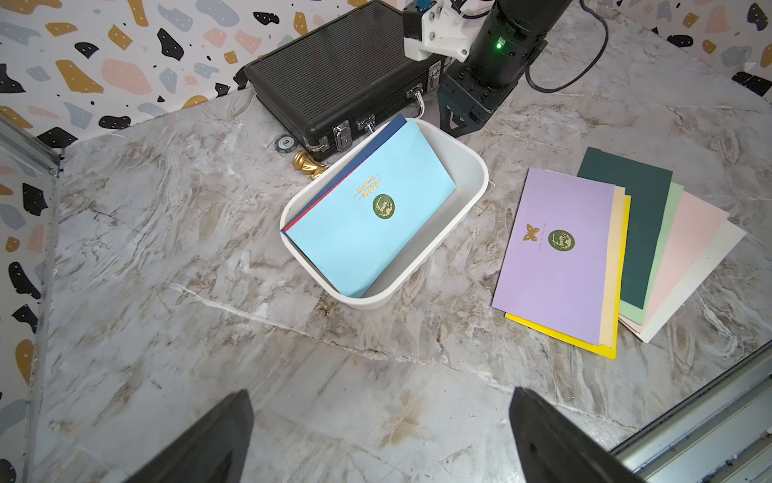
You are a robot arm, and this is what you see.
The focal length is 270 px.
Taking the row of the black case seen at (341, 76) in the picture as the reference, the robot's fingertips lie below it.
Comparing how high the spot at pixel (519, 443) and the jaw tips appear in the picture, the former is lower.
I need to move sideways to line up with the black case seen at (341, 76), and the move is 5.9 centimeters to the left.
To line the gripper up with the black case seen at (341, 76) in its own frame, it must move 12.5 centimeters up.
